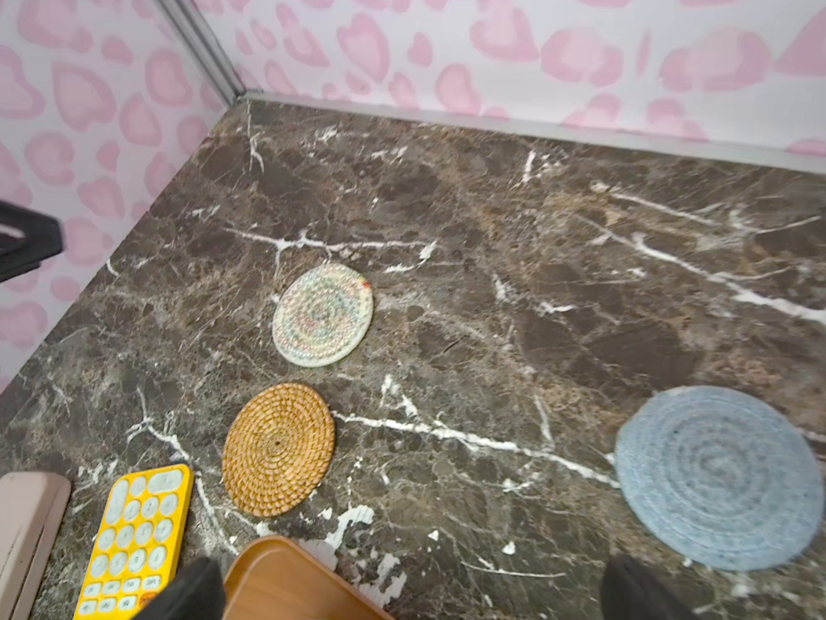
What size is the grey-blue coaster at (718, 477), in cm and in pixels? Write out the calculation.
Actual span ~ 10.7 cm
Edge pixels: (661, 540), (785, 416)
Span in pixels = sqrt((785 - 661)**2 + (540 - 416)**2) = 175 px
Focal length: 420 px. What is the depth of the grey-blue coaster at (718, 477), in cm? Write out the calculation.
Depth = focal length * actual span / span in pixels = 420 * 10.7 / 175 = 25.7 cm
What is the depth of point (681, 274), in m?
0.329
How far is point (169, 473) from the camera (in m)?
0.376
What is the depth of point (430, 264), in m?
0.406
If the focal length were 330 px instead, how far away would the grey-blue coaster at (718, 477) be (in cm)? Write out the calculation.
Depth = focal length * actual span / span in pixels = 330 * 10.7 / 175 = 20.2 cm
